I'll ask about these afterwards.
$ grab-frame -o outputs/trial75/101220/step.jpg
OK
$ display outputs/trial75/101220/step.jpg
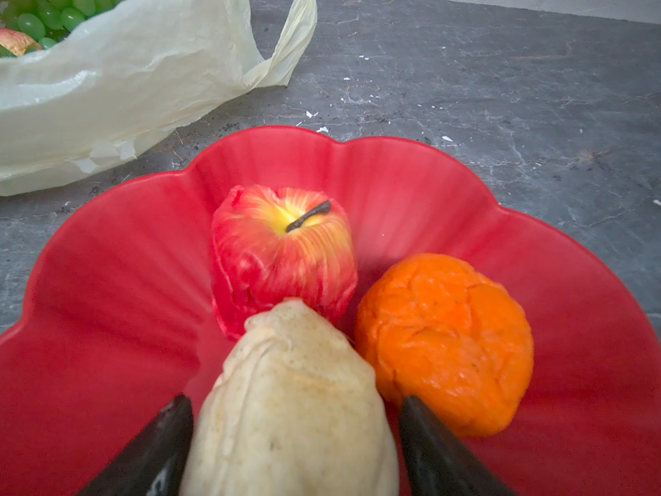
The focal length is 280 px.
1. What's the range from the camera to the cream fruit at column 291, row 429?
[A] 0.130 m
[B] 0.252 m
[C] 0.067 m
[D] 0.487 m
C
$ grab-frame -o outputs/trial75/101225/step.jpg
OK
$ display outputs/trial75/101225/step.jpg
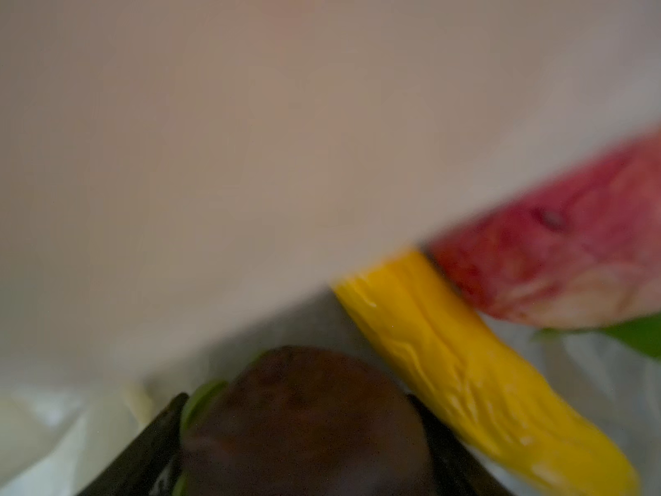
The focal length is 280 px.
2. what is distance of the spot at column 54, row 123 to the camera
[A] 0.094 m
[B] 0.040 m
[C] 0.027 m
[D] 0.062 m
A
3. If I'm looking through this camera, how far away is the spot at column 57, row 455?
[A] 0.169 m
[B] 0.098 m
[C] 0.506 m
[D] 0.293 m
B
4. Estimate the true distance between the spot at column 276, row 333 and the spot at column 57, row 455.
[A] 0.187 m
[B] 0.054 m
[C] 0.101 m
C
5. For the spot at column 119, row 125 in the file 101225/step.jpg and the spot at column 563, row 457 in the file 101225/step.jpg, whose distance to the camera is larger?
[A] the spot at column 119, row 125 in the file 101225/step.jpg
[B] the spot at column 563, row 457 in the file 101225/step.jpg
A
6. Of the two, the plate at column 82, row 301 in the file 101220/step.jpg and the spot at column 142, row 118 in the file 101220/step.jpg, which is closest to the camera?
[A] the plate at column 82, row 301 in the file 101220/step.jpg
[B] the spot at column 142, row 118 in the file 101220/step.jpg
A
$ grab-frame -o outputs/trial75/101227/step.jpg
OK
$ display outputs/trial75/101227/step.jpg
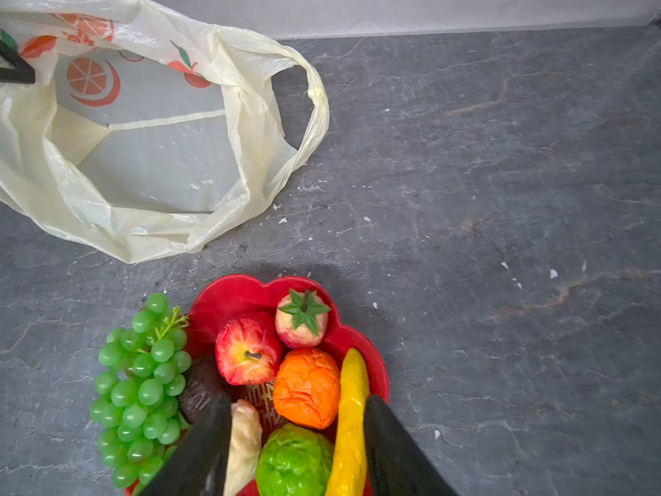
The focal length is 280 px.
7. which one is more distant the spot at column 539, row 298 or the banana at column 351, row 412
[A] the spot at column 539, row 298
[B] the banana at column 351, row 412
A
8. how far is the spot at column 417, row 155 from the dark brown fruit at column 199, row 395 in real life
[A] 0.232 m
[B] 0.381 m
B
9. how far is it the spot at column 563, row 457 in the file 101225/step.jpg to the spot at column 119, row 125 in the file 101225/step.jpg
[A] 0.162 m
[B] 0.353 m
A
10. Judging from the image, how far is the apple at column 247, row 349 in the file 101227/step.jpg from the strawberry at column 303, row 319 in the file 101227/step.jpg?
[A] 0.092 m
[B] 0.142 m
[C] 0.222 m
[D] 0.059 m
D
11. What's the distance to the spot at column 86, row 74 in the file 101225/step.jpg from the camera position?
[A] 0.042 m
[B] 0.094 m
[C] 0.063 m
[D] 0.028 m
B
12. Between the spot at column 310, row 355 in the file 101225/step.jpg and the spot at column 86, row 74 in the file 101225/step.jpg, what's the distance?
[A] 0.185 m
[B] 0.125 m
B
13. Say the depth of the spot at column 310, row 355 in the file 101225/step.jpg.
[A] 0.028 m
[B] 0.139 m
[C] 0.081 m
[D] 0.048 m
C
